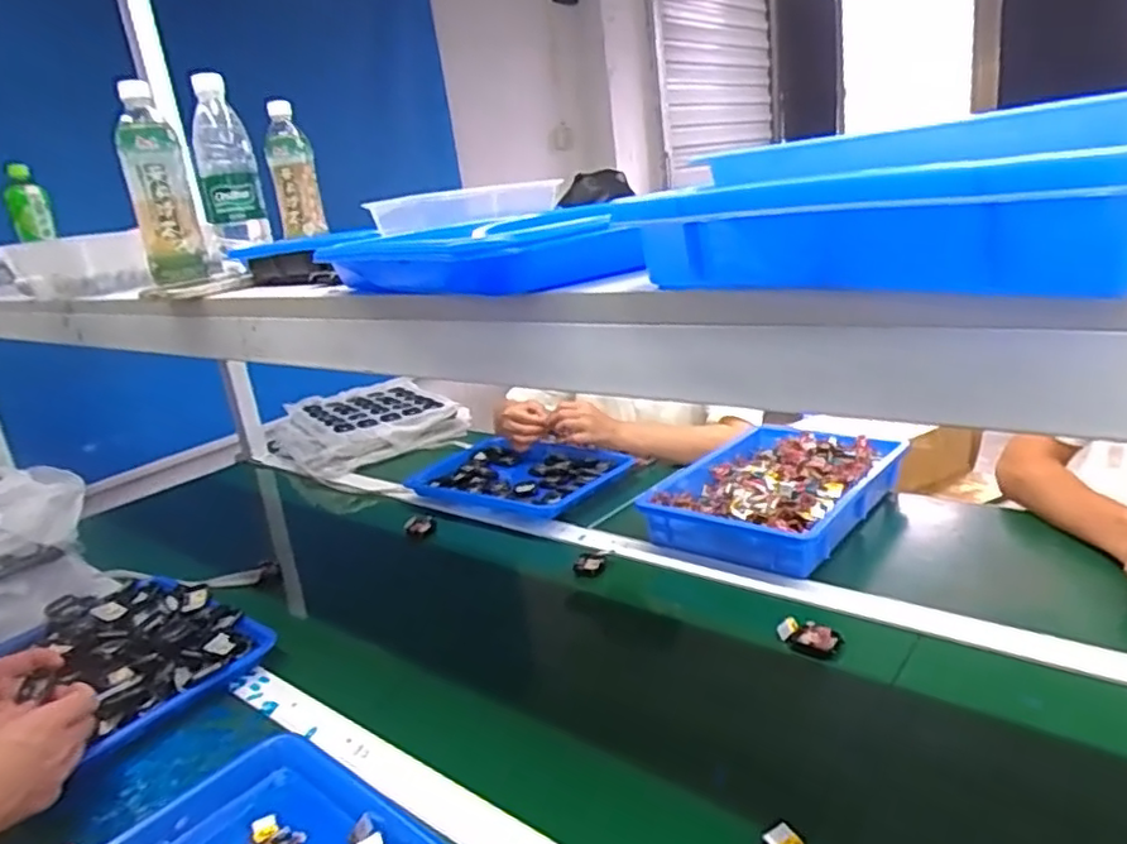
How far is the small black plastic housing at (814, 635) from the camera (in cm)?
75.3
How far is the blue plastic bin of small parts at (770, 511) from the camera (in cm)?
103.5
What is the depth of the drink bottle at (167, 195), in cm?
82.7
